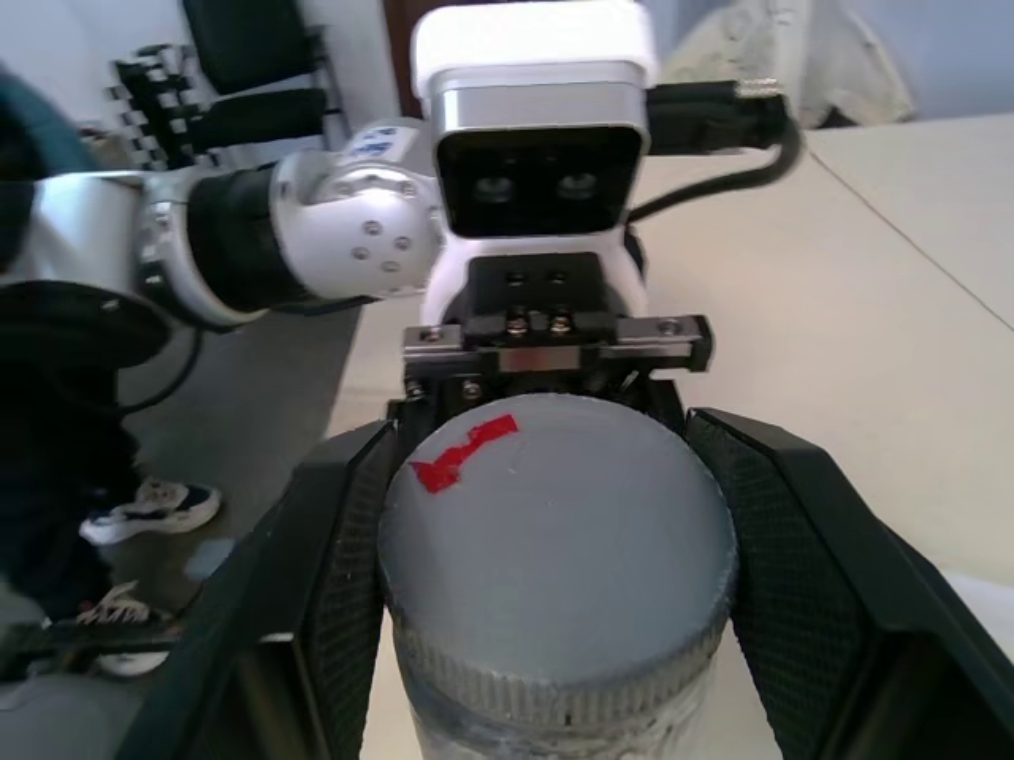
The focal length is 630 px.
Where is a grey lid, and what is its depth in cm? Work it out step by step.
Position in the image: (561, 578)
Edge pixels: (381, 560), (735, 560)
Size in the image = 735 - 381 = 354 px
True size: about 4.4 cm
Depth = focal length * true size / size in the image = 630 * 4.4 / 354 = 7.8 cm
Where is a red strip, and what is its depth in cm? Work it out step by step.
Position in the image: (441, 474)
Edge pixels: (419, 480), (517, 426)
Size in the image = sqrt((517 - 419)^2 + (480 - 426)^2) = 112 px
True size: about 1.7 cm
Depth = focal length * true size / size in the image = 630 * 1.7 / 112 = 9.6 cm
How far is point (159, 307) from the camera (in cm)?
26.1
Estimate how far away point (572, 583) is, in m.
0.075
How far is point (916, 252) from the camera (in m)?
0.432
